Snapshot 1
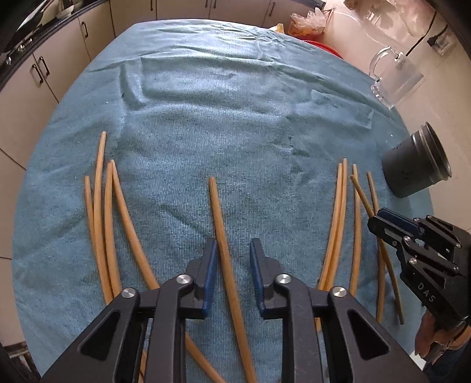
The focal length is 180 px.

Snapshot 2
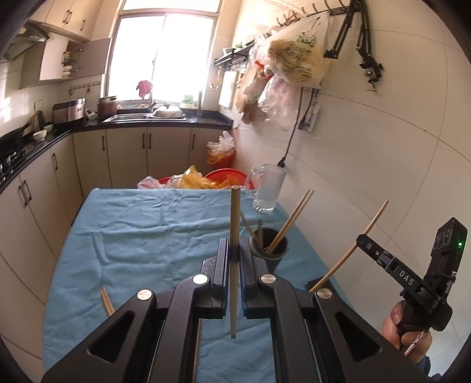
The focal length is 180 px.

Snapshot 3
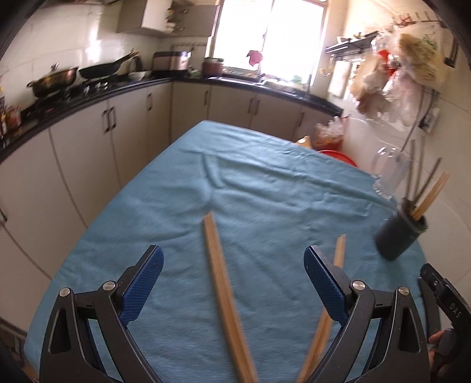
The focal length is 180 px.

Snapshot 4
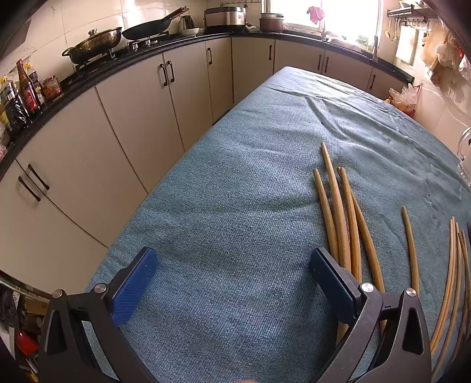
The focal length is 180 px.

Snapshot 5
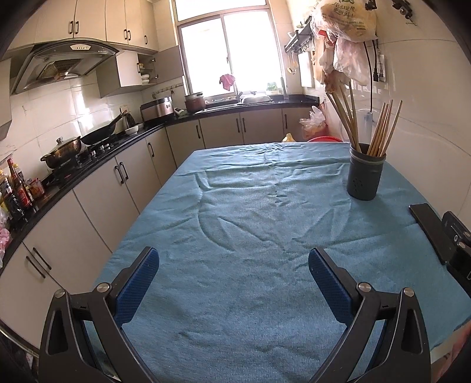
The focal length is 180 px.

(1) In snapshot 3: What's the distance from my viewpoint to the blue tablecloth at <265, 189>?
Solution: 32.7 cm.
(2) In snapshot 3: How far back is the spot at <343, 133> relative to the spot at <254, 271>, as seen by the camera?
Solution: 89.4 cm.
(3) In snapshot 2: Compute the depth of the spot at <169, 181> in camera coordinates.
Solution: 94.1 cm.
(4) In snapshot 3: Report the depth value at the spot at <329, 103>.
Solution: 141.3 cm.
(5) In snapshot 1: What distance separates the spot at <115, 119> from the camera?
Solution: 14.5 cm.
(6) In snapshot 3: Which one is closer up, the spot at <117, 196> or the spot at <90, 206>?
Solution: The spot at <117, 196>.
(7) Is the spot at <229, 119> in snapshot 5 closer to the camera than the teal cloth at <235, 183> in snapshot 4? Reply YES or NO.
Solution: NO.
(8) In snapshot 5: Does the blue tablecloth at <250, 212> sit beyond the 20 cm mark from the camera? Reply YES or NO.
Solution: YES.
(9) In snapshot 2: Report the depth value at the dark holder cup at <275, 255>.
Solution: 32.9 cm.
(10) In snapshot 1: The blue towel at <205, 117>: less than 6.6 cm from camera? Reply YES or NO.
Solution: NO.
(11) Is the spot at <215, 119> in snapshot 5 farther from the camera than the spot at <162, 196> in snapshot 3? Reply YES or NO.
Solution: YES.
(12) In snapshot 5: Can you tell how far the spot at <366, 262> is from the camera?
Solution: 19.5 cm.
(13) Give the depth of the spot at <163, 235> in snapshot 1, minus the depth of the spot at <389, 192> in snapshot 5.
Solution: -18.8 cm.
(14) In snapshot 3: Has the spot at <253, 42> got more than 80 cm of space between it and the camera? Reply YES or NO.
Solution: YES.
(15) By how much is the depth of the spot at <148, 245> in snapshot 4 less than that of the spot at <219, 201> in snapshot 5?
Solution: 27.1 cm.
